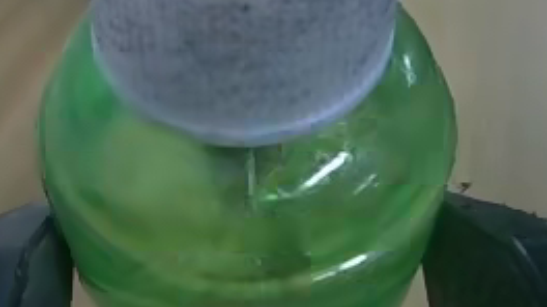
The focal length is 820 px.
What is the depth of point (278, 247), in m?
0.075
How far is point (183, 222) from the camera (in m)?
0.075
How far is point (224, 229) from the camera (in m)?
0.074
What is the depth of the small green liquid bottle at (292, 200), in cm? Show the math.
Real size ≈ 3.9 cm
Endpoints: (54, 210), (442, 194)
Size in the image = √((442 − 54)² + (210 − 194)²) = 388 px
Depth = focal length × real size / size in the image = 820 × 3.9 / 388 = 8.2 cm
